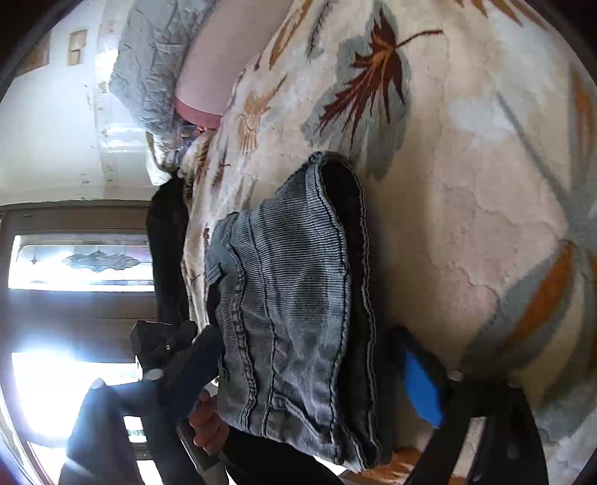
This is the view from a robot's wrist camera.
Could you estimate how far pixel <396, 371> is from the camera? 10.4 centimetres
Is it more than 220 centimetres from the camera to pixel <122, 243>? Reply YES or NO. NO
Give the depth of pixel <262, 163> relative to the camera. 25.1 centimetres
depth from camera for pixel <435, 306> 8.9 centimetres
Which of these two is further from the camera: pixel <500, 253>, pixel <127, 167>? Pixel <127, 167>
Pixel <409, 150> — depth? 9.9 centimetres
How far does pixel <409, 150> sit from pixel <435, 306>? 7.8 centimetres
dist pixel <396, 371> to pixel <127, 167>? 148.7 centimetres
